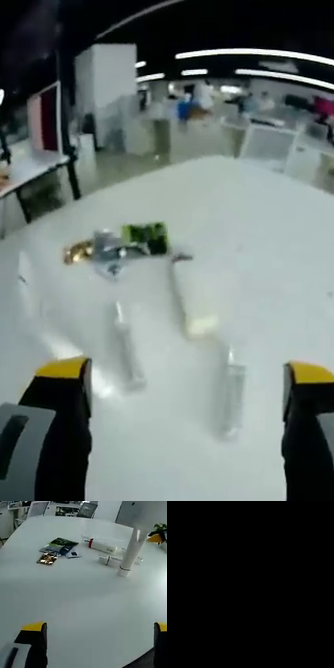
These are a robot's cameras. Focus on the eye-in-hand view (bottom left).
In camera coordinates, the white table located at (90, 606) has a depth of 0.25 m.
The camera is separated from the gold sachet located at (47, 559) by 0.35 m.
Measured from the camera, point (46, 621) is 0.21 m away.
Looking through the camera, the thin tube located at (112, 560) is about 0.36 m away.
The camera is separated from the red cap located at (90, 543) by 0.44 m.
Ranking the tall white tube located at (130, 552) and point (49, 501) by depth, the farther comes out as point (49, 501).
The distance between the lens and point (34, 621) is 0.20 m.
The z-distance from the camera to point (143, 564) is 0.44 m.
